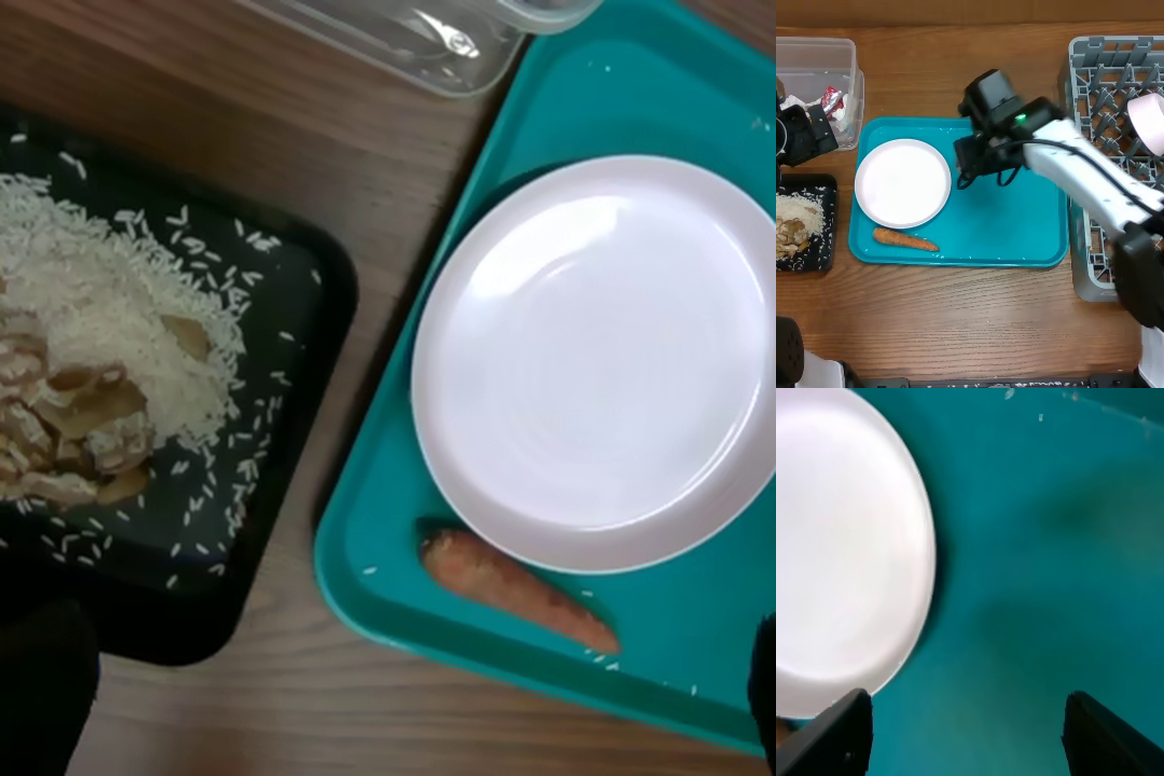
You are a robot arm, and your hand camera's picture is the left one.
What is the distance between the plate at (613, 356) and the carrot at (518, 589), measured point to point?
approx. 0.115 m
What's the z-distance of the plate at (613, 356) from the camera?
approx. 0.316 m
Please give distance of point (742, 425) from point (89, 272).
approx. 0.300 m
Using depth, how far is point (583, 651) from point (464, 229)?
approx. 0.221 m
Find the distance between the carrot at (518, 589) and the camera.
approx. 0.317 m
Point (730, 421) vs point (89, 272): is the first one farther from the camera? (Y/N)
Y
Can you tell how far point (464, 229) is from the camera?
approx. 0.292 m
